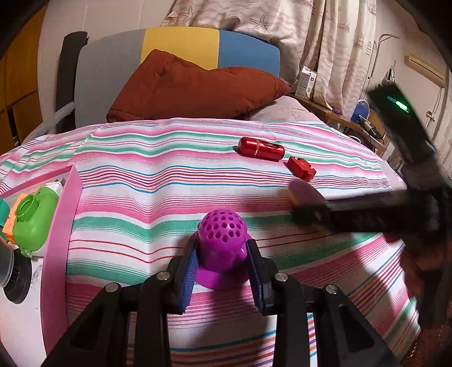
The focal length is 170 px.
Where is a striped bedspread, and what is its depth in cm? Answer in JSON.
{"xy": [152, 177], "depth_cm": 18.9}
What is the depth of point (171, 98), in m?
0.37
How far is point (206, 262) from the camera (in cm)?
10.3
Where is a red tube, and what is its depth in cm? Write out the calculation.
Location: (250, 147)
Opposite edges: (259, 158), (263, 140)
Span in pixels = √((263 − 259)² + (158 − 140)²) = 18 px
Actual span ≈ 2.7 cm
Distance = focal length × actual span ÷ span in pixels = 170 × 2.7 ÷ 18 = 25.5 cm
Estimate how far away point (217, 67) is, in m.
0.68
